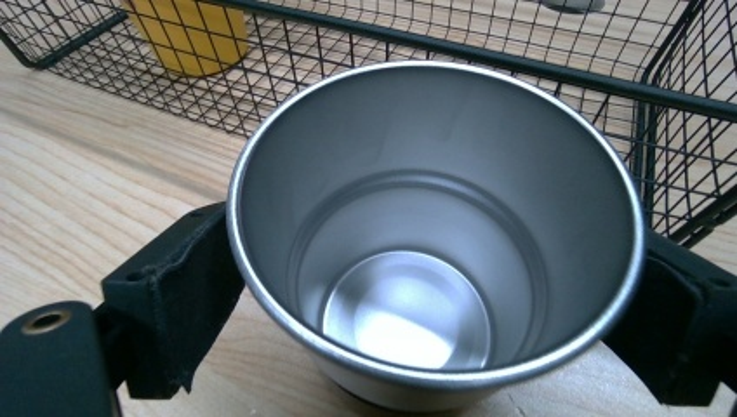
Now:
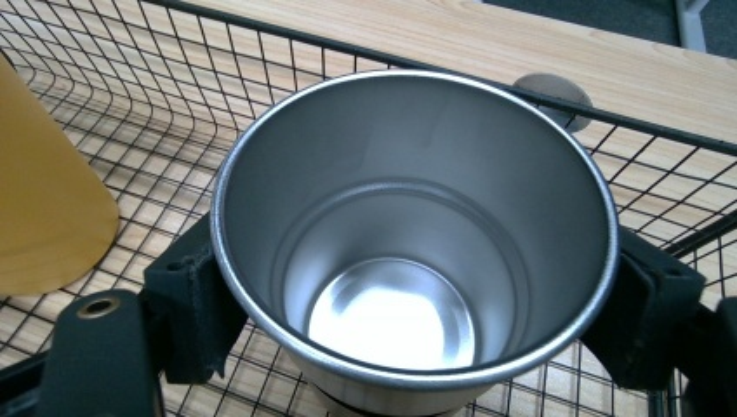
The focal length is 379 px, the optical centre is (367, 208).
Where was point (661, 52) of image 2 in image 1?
out of view
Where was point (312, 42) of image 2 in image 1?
out of view
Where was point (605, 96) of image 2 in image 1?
out of view
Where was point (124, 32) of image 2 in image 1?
out of view
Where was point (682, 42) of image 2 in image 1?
out of view
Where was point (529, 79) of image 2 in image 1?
out of view
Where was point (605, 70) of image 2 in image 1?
out of view
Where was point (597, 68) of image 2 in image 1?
out of view
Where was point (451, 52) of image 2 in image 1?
out of view
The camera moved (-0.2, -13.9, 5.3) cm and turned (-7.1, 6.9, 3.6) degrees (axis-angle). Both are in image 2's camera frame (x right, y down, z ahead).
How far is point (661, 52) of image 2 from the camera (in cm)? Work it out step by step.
Same point in image 1: out of view, so can't triangulate
Depth by eye ~ 25.4 cm
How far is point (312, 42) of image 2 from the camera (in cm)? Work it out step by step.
Same point in image 1: out of view, so can't triangulate
Depth by eye ~ 13.7 cm
